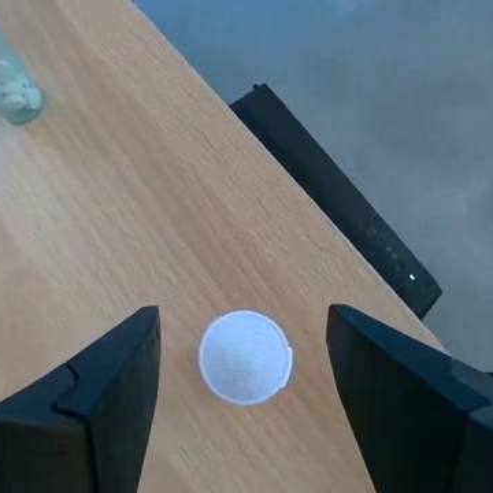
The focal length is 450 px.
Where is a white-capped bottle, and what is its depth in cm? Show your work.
Position in the image: (244, 360)
Edges: (197, 357), (292, 357)
Span in pixels = 292 - 197 = 95 px
Actual span ≈ 2.7 cm
Distance from the camera = focal length × actual span / span in pixels = 450 × 2.7 / 95 = 12.8 cm
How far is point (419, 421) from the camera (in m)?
0.068
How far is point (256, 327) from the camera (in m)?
0.128
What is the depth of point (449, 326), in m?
1.103
